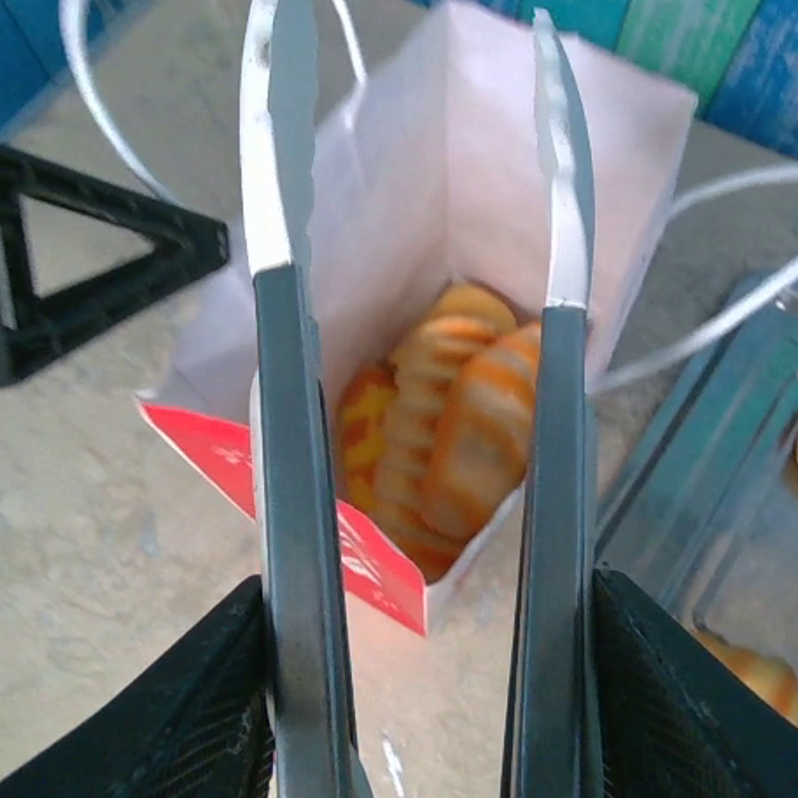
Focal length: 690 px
If the photo were rotated 180 degrees, which side would the grey metal tray at x=739, y=485 end up on, left or right? left
Which side of the image, right or left, is farther from the grey metal tray at x=739, y=485? left
